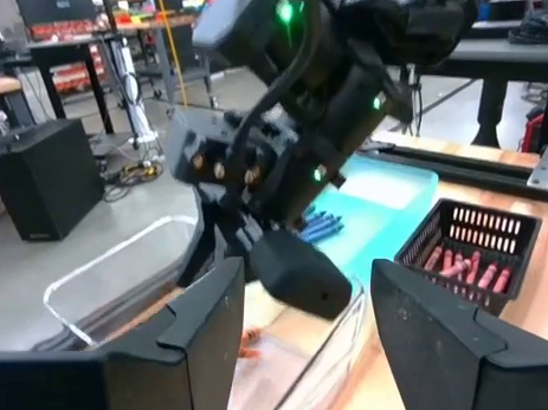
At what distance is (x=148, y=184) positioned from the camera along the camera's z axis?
2809 millimetres

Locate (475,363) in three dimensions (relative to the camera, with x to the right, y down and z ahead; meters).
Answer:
(0.032, 0.025, 0.060)

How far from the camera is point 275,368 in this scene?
35.2 centimetres

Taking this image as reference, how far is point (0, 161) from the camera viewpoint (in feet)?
6.485

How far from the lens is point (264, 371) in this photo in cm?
35.0

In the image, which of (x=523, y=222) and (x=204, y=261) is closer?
(x=204, y=261)

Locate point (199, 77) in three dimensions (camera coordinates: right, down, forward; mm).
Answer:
(-922, -1579, 4743)

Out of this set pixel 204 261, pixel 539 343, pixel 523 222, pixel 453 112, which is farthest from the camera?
pixel 453 112

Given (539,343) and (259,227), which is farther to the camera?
(259,227)

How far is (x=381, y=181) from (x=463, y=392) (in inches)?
21.32

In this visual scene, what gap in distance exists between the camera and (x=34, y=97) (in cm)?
309.0

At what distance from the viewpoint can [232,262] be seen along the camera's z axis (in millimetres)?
101

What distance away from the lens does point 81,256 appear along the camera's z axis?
205.7 cm

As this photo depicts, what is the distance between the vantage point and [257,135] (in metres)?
0.231

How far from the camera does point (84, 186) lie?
2464 mm

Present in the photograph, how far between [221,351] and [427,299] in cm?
4.3

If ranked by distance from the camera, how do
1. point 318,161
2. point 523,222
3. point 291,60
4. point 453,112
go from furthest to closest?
point 453,112
point 523,222
point 318,161
point 291,60

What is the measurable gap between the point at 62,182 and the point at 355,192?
2.130 meters

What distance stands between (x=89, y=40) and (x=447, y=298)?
11.053ft

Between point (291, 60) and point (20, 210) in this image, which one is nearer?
point (291, 60)

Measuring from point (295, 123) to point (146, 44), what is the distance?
16.437 feet

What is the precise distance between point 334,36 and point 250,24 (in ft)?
0.165

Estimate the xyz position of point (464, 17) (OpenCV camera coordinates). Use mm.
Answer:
(116, -115, 233)
